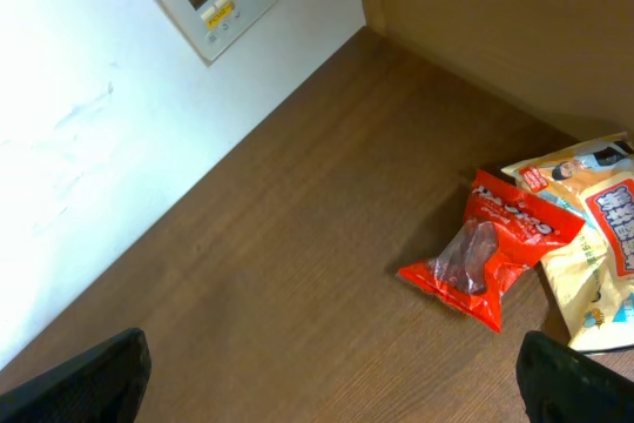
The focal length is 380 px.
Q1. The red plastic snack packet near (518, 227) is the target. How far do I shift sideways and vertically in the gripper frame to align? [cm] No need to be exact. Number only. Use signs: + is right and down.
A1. (18, 9)

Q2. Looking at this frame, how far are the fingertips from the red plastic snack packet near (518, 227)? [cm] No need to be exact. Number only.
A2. 32

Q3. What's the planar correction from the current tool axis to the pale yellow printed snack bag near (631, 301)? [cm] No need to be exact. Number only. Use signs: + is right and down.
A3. (25, 13)

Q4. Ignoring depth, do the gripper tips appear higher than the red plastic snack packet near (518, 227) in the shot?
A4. no

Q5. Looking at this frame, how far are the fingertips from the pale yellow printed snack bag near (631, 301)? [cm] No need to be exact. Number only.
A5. 34

